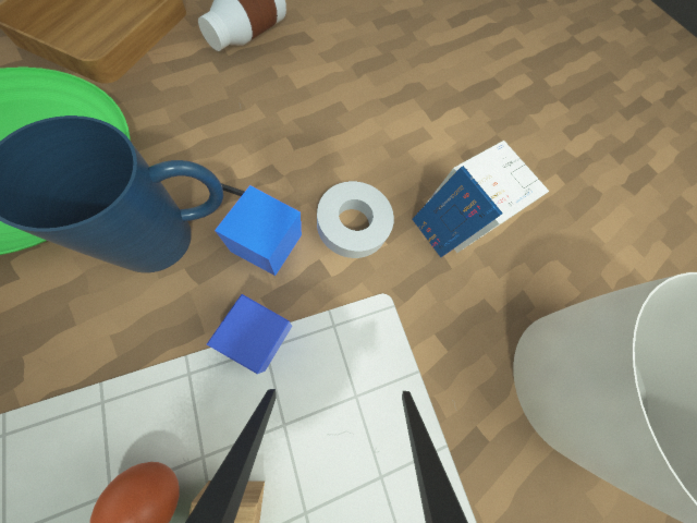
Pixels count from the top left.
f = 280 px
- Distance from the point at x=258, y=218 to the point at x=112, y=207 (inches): 3.4 inches
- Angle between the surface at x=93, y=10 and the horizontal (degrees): 0°
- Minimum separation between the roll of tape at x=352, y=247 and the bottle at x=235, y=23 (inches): 8.0 inches
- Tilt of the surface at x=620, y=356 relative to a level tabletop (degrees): 89°
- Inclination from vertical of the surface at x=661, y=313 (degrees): 6°
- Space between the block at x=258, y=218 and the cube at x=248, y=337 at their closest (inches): 1.2 inches
